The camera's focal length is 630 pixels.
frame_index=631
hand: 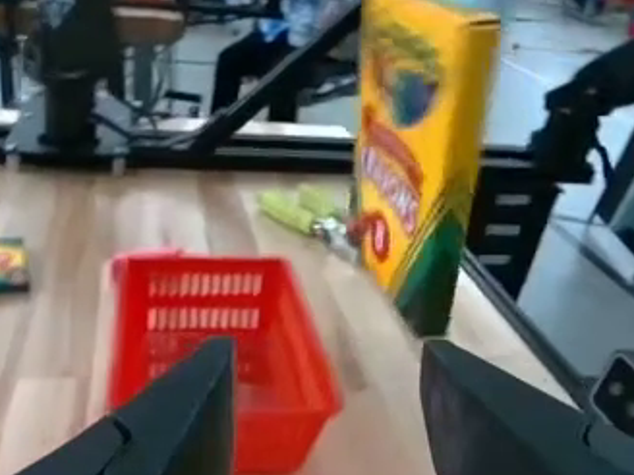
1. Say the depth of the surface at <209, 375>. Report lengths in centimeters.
~8.7 cm.
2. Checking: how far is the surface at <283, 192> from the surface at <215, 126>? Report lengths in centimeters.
~11.3 cm.
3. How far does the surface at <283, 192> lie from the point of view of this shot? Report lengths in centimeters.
~75.4 cm.
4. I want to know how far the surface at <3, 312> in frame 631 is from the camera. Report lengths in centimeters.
~46.8 cm.
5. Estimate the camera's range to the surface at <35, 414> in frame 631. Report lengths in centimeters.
~37.7 cm.
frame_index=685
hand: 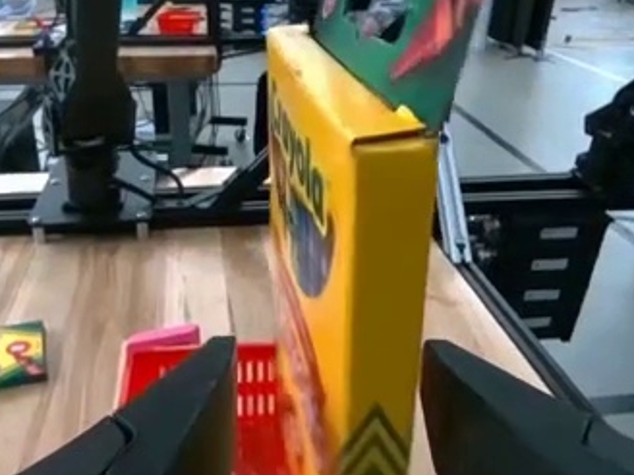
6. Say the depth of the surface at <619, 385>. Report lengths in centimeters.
~215.6 cm.
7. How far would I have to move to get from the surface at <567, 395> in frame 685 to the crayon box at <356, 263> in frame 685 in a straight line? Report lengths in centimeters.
~47.8 cm.
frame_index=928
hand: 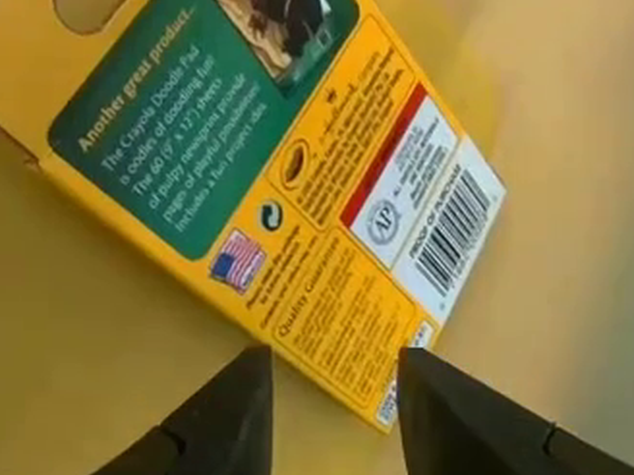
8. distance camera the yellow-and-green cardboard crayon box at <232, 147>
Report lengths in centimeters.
~11.7 cm.
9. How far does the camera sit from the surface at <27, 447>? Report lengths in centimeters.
~10.8 cm.
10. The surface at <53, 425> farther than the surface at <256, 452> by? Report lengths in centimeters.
~2.6 cm.
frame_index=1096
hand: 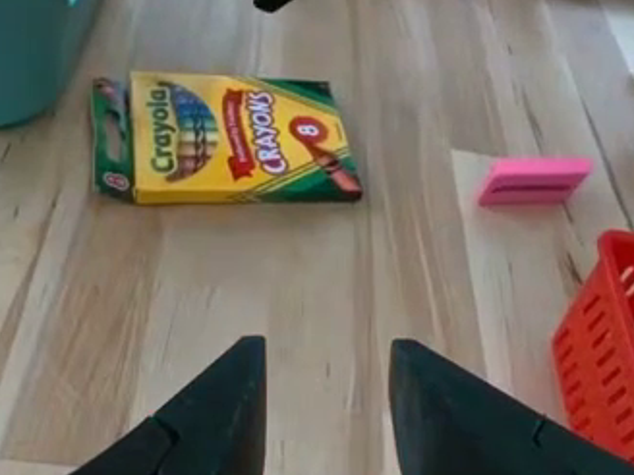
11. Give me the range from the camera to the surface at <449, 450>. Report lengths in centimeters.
~7.8 cm.
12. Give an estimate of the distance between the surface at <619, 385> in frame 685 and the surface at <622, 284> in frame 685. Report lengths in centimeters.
~79.4 cm.
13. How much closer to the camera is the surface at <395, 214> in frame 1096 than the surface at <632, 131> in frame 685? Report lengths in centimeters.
48.3 cm.
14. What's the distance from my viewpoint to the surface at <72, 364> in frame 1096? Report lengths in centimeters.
~22.8 cm.
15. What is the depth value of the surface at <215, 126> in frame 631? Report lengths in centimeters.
~74.9 cm.
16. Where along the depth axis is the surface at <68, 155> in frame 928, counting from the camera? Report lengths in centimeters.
~9.8 cm.
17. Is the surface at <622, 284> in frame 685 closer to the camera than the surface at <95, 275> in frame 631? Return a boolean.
False
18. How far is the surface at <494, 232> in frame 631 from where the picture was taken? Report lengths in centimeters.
~91.8 cm.
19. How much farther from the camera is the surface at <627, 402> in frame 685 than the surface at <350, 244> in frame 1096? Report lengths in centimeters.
177.3 cm.
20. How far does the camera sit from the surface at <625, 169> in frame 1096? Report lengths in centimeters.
~38.2 cm.
